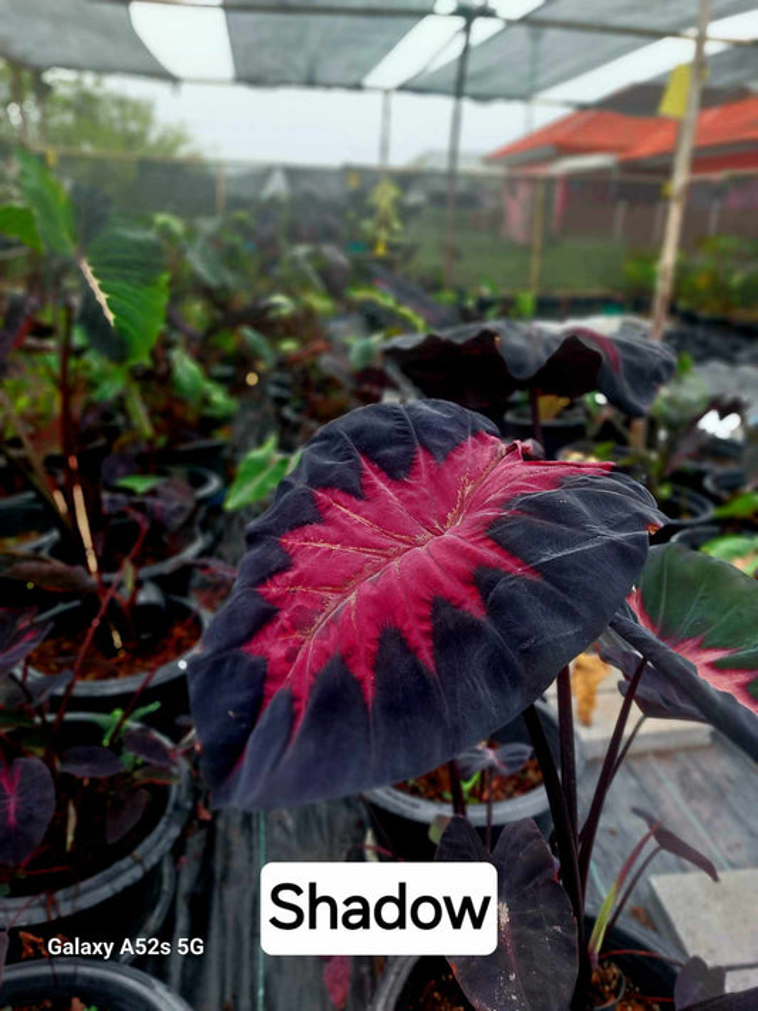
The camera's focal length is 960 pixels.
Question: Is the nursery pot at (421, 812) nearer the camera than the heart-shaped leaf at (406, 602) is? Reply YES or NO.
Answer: NO.

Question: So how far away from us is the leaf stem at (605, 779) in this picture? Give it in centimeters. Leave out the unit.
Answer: 85.1

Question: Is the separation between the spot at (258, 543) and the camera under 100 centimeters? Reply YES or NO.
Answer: YES.

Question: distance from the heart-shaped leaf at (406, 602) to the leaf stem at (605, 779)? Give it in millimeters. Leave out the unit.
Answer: 316

